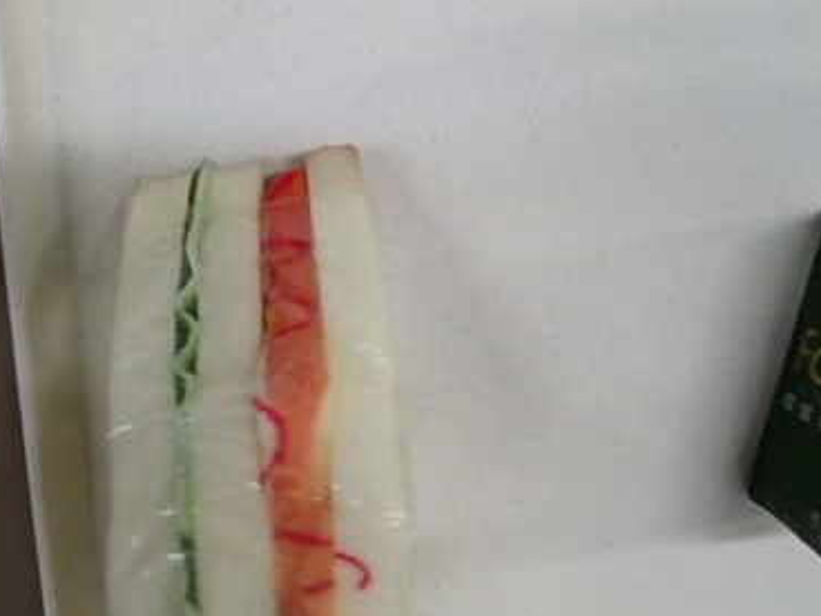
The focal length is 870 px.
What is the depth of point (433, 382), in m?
0.20
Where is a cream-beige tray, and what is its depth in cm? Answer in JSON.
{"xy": [576, 97], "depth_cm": 18.7}
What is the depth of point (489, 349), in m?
0.20
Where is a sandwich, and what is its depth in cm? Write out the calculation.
Location: (262, 516)
Edges: (109, 515), (410, 509)
Size in the image = sqrt((410 - 109)^2 + (515 - 509)^2) = 301 px
True size: about 4.5 cm
Depth = focal length * true size / size in the image = 870 * 4.5 / 301 = 13.0 cm
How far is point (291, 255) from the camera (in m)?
0.14
